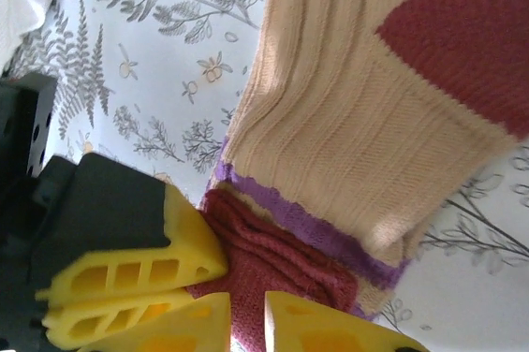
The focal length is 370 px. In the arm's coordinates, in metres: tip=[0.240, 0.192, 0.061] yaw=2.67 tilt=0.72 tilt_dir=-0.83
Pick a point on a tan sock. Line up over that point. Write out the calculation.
Tan sock: at (344, 114)
Going straight down, the gripper lands at: (321, 256)
Offset right in the image ≈ 0.003 m
Offset up in the image ≈ 0.047 m
Image right, in the arm's axes = (cos(yaw), sin(yaw)) = (cos(2.67), sin(2.67)) = (-0.891, 0.454)
Image up, in the arm's axes = (-sin(yaw), cos(yaw)) = (-0.454, -0.891)
Move = offset right * image right + offset up * image up = 0.003 * (-0.891, 0.454) + 0.047 * (-0.454, -0.891) = (-0.024, -0.041) m
New position = tip + move = (0.240, 0.192) + (-0.024, -0.041) = (0.216, 0.151) m
Length of the move = sqrt((-0.024)^2 + (-0.041)^2) = 0.048 m
Lined up before the move (within 0.02 m)? 0.048 >= 0.02, so no
